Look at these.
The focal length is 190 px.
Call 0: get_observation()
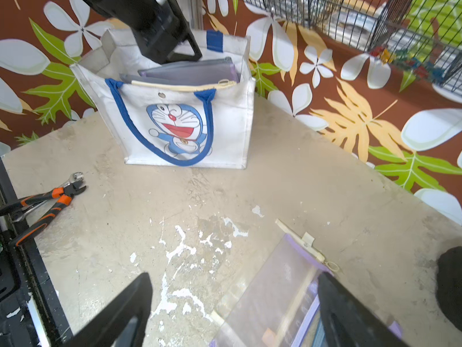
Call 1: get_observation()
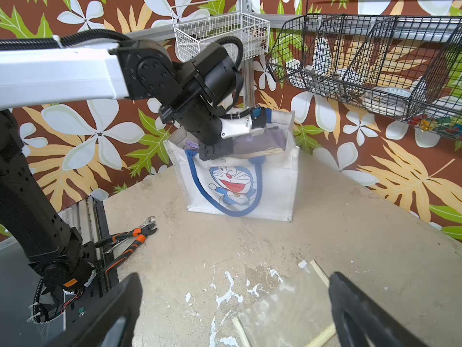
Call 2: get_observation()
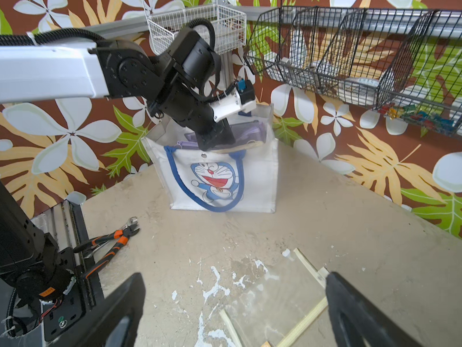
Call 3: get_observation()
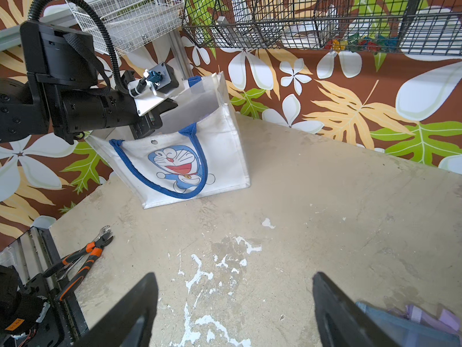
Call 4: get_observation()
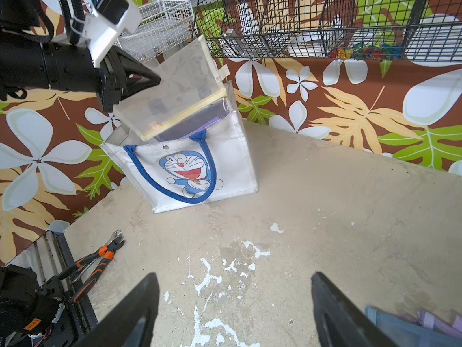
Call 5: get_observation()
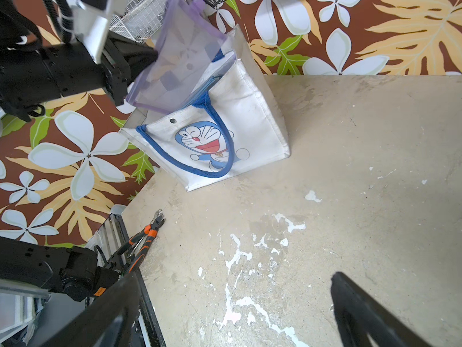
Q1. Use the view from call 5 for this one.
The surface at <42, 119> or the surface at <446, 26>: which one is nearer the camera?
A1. The surface at <446, 26>

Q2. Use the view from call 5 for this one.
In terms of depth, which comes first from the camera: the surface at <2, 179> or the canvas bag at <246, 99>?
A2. The canvas bag at <246, 99>

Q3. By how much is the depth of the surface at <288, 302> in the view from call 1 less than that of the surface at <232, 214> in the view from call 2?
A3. 15.6cm

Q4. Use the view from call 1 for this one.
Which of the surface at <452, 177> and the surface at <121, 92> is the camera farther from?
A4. The surface at <452, 177>

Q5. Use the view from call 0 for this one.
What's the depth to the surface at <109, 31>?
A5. 39.9cm

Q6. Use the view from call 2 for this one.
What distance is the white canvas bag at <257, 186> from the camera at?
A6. 50.1cm

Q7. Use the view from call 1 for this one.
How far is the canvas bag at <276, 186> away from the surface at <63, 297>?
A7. 55.1cm

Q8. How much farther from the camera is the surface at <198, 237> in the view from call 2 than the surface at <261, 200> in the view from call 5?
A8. 9.5cm

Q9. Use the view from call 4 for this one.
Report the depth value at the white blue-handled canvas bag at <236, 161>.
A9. 47.4cm

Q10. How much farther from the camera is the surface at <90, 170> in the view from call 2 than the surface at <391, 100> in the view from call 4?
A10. 23.4cm

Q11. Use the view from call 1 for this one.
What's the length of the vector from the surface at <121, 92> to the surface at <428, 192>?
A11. 69.4cm

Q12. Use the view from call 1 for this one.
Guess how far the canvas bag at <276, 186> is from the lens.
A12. 47.5cm

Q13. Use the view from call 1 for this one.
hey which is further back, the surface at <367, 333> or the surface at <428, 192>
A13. The surface at <428, 192>

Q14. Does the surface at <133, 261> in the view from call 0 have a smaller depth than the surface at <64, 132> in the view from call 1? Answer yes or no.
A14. Yes

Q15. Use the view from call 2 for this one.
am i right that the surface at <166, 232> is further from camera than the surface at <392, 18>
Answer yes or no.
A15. Yes

